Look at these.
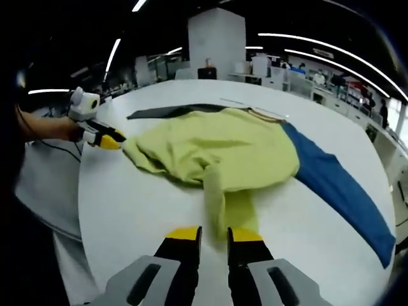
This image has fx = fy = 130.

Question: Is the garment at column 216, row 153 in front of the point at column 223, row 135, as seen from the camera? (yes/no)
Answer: Yes

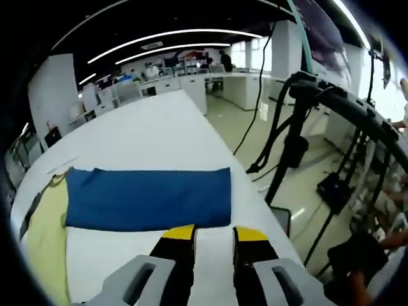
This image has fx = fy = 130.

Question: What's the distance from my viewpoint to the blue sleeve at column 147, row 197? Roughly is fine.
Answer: 0.18 m

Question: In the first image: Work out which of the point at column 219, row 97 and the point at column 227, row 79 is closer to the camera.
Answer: The point at column 219, row 97

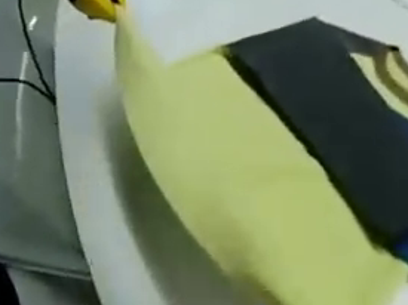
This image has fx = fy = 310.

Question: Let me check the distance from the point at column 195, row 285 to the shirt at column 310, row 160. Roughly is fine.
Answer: 0.15 m

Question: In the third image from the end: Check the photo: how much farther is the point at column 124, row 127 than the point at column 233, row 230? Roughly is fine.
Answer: 0.28 m

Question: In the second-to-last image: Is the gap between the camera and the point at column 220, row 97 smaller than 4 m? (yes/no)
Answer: Yes

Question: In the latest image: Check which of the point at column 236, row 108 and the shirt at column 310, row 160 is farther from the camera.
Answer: The point at column 236, row 108

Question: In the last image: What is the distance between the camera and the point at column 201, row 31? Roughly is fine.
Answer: 0.43 m

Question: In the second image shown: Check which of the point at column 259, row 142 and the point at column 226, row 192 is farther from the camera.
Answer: The point at column 259, row 142

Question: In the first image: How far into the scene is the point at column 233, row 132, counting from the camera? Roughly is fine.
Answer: 0.26 m

